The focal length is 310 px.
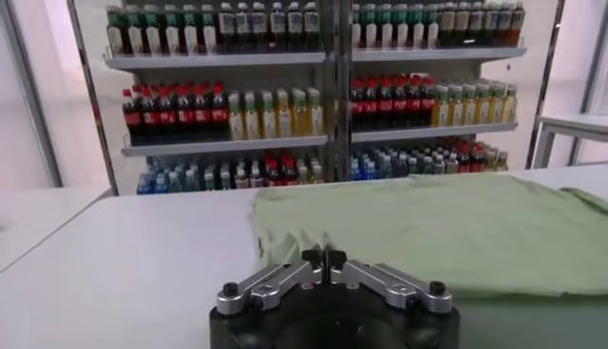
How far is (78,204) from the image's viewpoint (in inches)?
22.64

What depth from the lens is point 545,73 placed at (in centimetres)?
142.5

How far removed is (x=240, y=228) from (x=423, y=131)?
4.072ft

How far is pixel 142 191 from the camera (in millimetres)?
1370

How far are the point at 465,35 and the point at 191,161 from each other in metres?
1.46

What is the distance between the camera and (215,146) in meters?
1.35

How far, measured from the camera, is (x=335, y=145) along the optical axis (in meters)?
1.39

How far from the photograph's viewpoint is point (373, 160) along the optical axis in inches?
63.60

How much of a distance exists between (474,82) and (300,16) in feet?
3.21

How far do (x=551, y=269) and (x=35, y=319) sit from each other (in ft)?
1.81

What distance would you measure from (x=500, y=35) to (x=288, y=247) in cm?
164.1

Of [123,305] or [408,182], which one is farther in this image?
[408,182]

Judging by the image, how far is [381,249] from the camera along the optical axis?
0.41 metres

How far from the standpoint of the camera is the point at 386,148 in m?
1.69

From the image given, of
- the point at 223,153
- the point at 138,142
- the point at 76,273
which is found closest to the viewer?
the point at 76,273

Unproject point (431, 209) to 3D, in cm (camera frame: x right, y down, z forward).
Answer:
(21.2, 5.6, 52.2)

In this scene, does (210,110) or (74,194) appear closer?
(74,194)

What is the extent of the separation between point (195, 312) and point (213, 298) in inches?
0.95

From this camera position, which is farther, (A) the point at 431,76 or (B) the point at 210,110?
(A) the point at 431,76

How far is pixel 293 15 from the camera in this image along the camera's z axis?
1320mm

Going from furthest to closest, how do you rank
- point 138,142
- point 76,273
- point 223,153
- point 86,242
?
point 223,153
point 138,142
point 86,242
point 76,273

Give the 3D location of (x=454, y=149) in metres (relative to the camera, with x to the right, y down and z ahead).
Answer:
(0.802, -0.142, 1.671)

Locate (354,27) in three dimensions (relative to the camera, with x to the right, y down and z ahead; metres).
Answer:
(0.216, -0.649, 1.362)
